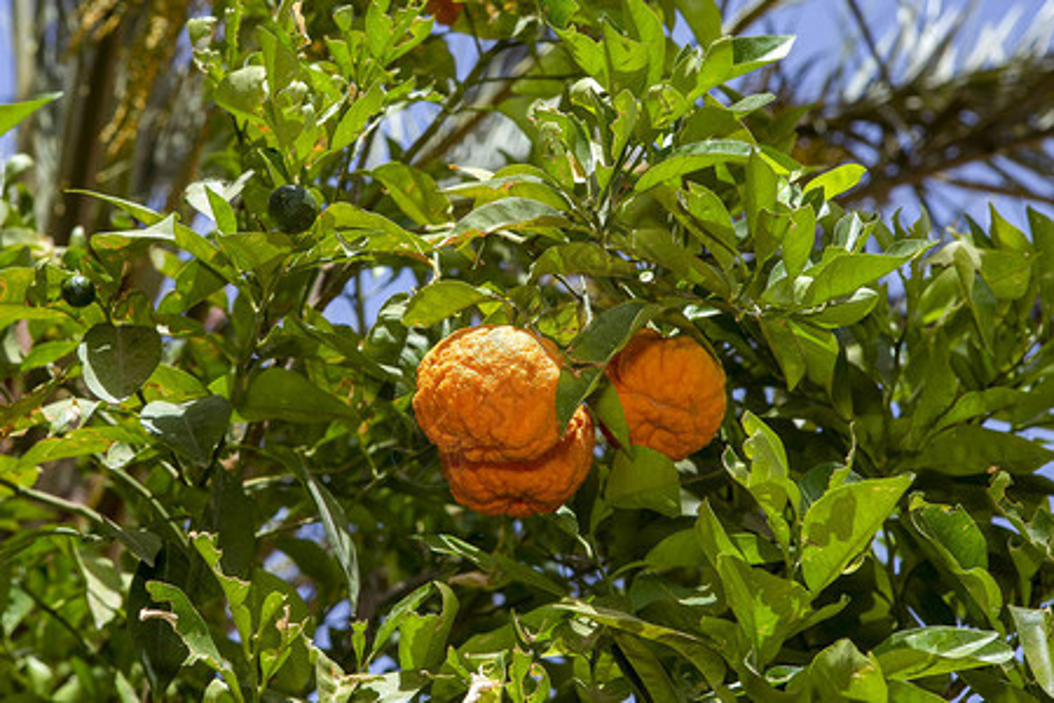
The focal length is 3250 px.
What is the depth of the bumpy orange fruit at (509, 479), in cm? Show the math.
Edges: (449, 490), (595, 439)
Physical span ≈ 7.4 cm
Apparent span = √((595 − 449)² + (490 − 439)²) = 155 px
Distance from the camera = focal length × physical span ÷ apparent span = 3250 × 7.4 ÷ 155 = 155.2 cm
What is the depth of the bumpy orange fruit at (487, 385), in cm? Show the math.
Edges: (413, 395), (556, 395)
Physical span ≈ 6.7 cm
Apparent span = 556 − 413 = 143 px
Distance from the camera = focal length × physical span ÷ apparent span = 3250 × 6.7 ÷ 143 = 152.3 cm
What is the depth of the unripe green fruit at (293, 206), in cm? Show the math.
Edges: (267, 209), (319, 209)
Physical span ≈ 2.6 cm
Apparent span = 319 − 267 = 52 px
Distance from the camera = focal length × physical span ÷ apparent span = 3250 × 2.6 ÷ 52 = 162.5 cm
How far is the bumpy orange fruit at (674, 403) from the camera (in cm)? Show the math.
Edges: (675, 335), (675, 461)
Physical span ≈ 6.1 cm
Apparent span = 461 − 335 = 126 px
Distance from the camera = focal length × physical span ÷ apparent span = 3250 × 6.1 ÷ 126 = 157.3 cm
